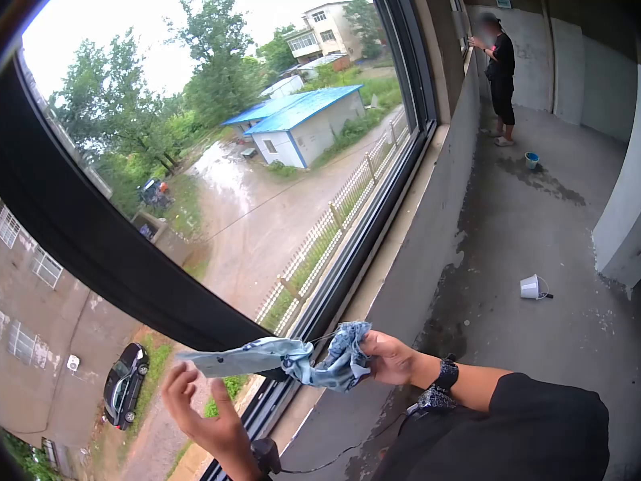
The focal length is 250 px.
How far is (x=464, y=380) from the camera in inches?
11.75

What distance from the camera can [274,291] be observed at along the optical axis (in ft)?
18.671

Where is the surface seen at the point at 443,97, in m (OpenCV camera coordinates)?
(0.554, -0.669, 0.888)

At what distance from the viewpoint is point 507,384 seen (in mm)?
259

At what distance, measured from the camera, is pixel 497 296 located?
4.354 ft

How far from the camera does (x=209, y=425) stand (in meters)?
0.182

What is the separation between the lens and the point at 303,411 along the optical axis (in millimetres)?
467

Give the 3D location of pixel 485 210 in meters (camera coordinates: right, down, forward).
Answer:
(1.365, -0.272, 1.710)

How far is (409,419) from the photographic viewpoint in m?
0.463

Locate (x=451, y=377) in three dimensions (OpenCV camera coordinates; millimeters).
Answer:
(208, 215, 305)

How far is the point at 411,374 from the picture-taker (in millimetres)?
324

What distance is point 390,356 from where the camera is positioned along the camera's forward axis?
316 mm
